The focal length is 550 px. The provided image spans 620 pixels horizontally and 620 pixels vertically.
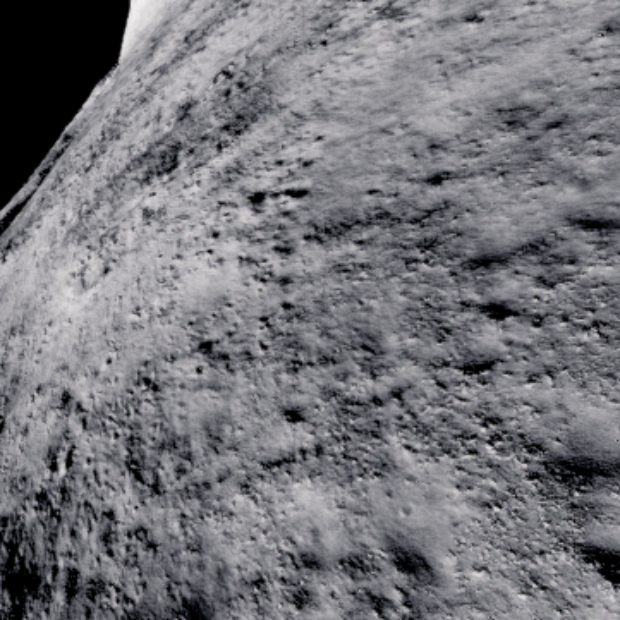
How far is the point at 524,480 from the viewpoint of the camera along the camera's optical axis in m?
7.15

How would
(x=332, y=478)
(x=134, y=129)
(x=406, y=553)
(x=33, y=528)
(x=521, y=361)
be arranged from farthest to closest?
(x=134, y=129) → (x=33, y=528) → (x=332, y=478) → (x=521, y=361) → (x=406, y=553)

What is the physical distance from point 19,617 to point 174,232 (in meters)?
13.9

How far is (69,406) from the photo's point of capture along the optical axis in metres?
18.6

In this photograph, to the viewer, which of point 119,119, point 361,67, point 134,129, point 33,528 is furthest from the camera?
point 119,119

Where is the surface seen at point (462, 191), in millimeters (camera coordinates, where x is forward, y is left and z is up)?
(11395, -2943, 2266)

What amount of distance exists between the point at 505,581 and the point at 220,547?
17.1 ft

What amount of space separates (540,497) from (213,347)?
9.02m

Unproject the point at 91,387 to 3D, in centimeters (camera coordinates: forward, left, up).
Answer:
(1812, 753, -268)

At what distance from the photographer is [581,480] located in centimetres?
675

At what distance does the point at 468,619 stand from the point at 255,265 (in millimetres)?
10532

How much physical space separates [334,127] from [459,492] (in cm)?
1222

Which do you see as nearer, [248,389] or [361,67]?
[248,389]

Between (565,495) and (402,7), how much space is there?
16699 mm

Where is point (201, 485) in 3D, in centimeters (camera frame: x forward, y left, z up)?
(1107, 230, -370)

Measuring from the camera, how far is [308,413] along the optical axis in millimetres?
10340

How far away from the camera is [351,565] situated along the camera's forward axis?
784 centimetres

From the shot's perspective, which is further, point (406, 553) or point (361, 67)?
point (361, 67)

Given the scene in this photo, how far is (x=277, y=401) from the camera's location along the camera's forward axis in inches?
438

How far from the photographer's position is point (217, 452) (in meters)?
11.4

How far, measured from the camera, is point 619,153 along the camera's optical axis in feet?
31.3

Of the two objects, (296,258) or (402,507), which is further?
(296,258)

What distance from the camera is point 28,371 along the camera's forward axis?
84.7ft
